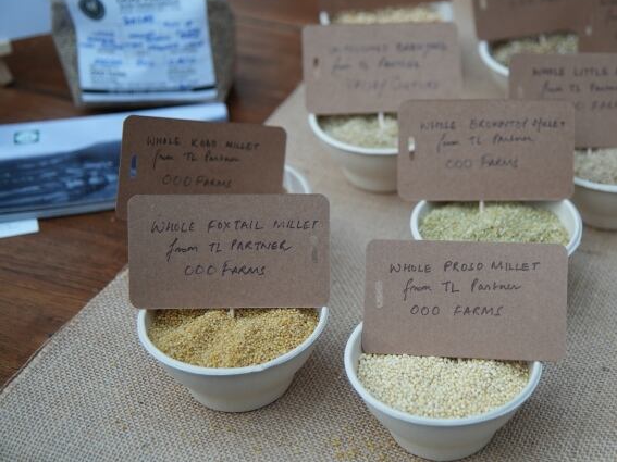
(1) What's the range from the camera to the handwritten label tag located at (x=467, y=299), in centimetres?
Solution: 62.9 cm
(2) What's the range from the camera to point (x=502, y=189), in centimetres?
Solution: 73.3 cm
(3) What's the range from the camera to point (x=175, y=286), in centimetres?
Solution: 64.1 cm
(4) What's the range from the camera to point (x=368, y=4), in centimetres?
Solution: 94.2 cm
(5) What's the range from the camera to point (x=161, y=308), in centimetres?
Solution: 63.8 cm
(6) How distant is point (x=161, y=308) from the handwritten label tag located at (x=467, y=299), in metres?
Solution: 0.162 m
